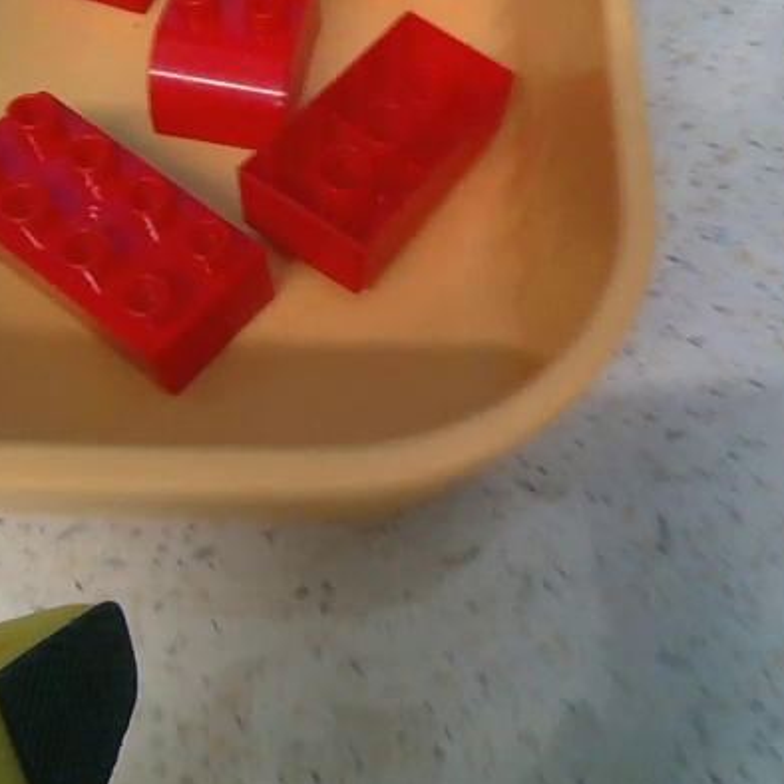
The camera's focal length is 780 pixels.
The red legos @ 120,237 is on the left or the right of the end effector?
Left.
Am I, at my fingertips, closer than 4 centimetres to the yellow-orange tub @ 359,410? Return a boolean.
False
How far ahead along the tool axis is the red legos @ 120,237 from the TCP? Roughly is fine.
Approximately 0.08 metres.
